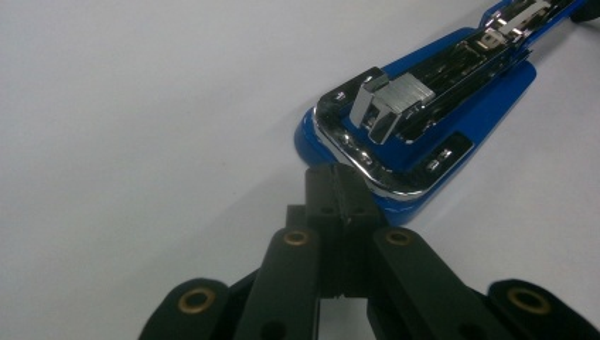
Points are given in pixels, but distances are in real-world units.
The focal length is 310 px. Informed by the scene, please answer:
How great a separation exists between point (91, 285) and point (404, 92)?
11.1cm

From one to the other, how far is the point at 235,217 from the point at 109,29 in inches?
4.49

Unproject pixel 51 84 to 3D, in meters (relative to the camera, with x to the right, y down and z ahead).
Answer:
(-0.101, -0.035, 0.123)

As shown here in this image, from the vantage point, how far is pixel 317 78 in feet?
0.486

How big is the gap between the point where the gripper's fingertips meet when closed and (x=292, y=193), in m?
0.013

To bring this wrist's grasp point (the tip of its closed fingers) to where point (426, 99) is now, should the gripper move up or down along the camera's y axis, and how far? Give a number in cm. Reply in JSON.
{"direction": "up", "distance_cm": 3.0}

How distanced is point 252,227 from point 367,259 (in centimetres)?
4.7

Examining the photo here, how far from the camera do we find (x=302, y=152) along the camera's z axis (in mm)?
122

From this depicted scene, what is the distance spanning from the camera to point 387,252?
0.062 metres

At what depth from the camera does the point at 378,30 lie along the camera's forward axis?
0.176 meters

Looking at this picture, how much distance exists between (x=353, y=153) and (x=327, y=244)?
43 millimetres

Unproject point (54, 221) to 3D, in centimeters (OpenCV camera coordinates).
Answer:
(-7.8, 1.6, 9.7)

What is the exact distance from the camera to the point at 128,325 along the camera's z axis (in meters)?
0.086

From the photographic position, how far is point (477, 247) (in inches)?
4.49

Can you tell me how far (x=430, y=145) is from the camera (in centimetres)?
11.8

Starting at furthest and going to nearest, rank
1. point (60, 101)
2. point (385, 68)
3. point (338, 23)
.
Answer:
point (338, 23) > point (385, 68) > point (60, 101)

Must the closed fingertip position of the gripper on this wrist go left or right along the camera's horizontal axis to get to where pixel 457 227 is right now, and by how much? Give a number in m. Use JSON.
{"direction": "right", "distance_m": 0.051}

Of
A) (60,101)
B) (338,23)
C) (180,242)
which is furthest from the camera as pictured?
(338,23)

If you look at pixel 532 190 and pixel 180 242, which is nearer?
pixel 180 242

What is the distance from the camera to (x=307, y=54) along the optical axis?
15.6 cm

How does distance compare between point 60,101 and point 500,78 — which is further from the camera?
point 500,78

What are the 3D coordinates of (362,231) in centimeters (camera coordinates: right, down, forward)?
(1.5, 1.4, 7.1)

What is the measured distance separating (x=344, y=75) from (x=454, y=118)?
0.180 feet

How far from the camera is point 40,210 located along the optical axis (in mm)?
98

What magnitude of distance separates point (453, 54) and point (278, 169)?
8.4cm

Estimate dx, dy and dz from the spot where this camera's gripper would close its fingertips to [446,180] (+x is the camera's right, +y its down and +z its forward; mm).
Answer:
(47, -3, 5)

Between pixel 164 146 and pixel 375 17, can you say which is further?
pixel 375 17
